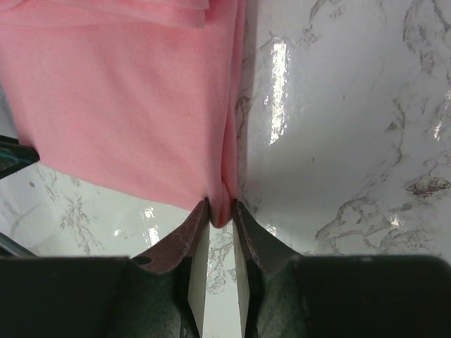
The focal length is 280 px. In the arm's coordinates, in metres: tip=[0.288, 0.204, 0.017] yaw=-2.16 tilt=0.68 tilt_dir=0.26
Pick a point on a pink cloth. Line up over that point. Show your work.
Pink cloth: pixel (122, 98)
Going straight down, the gripper lands at: (222, 206)
Offset right in the image ≈ -0.067 m
Offset up in the image ≈ 0.052 m
Image right, in the arm's axes = (cos(yaw), sin(yaw)) = (cos(-2.16), sin(-2.16)) = (-0.556, -0.831)
Image up, in the arm's axes = (-sin(yaw), cos(yaw)) = (0.831, -0.556)
Move = offset right × image right + offset up × image up = -0.067 × (-0.556, -0.831) + 0.052 × (0.831, -0.556) = (0.080, 0.027) m
New position = tip + move = (0.288, 0.204) + (0.080, 0.027) = (0.368, 0.231) m
Length of the move = √(0.080² + 0.027²) = 0.084 m
Lined up before the move (within 0.02 m)? 0.084 ≥ 0.02, so no
